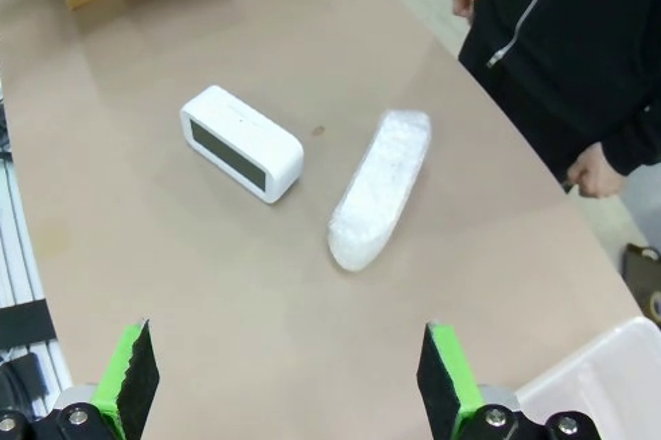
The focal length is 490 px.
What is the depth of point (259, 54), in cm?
63.3
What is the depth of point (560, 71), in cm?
57.8
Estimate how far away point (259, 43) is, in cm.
64.3
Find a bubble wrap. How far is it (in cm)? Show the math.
Location: (370, 207)
Edge pixels: (355, 176), (405, 201)
Size in the image = √((405 - 355)² + (201 - 176)²) = 56 px
Actual size ≈ 5.3 cm
Depth = focal length · actual size / size in the image = 490 · 5.3 / 56 = 46.4 cm
